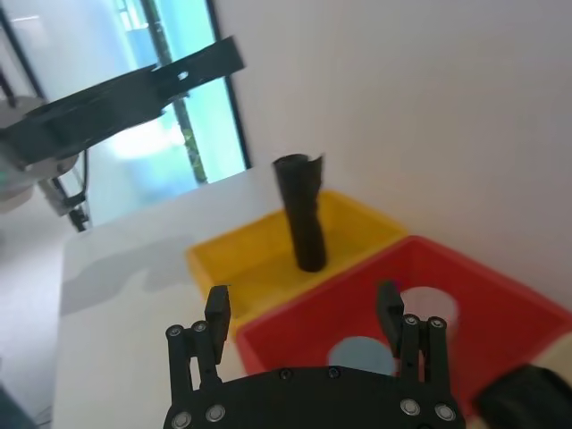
### What is the distance between pixel (4, 309) and pixel (159, 325), measured point to point?
A) 166 centimetres
B) 342 centimetres
A

### What distance is pixel (542, 237) from the camera at?
A) 63 centimetres
B) 36 centimetres
C) 12 centimetres
D) 21 centimetres
B

### Which one is deeper in the image, pixel (4, 309) or pixel (159, 325)?
A) pixel (159, 325)
B) pixel (4, 309)
B

### I want the depth gap: how far behind pixel (496, 50) is pixel (374, 155)?
A) 15 centimetres
B) 21 centimetres
C) 30 centimetres
D) 42 centimetres
B

### Which is farther away in this picture, pixel (239, 244) or pixel (543, 155)?
A) pixel (543, 155)
B) pixel (239, 244)
B

### If I drew a straight line from pixel (239, 244) to pixel (543, 155), how long would it be?
A) 76 centimetres
B) 9 centimetres
C) 37 centimetres
D) 18 centimetres
C

